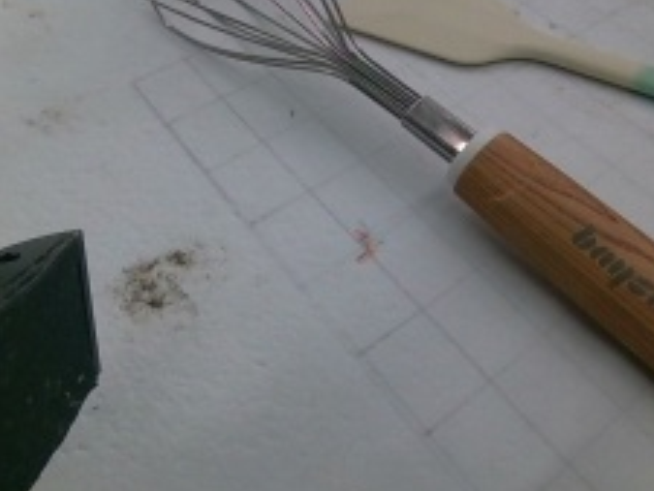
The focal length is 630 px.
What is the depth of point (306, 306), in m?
0.158
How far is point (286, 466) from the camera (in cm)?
13.5
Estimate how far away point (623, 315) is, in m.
0.143
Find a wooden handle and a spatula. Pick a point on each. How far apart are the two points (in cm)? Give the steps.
Wooden handle: at (620, 274), depth ≈ 14.3 cm
Spatula: at (420, 13), depth ≈ 22.5 cm
Offset across the image ≈ 9.3 cm
Depth offset = 22.5 - 14.3 = 8.2 cm
Distance = √(offset across the image² + depth offset²) = √(9.3² + 8.2²) = 12.4 cm
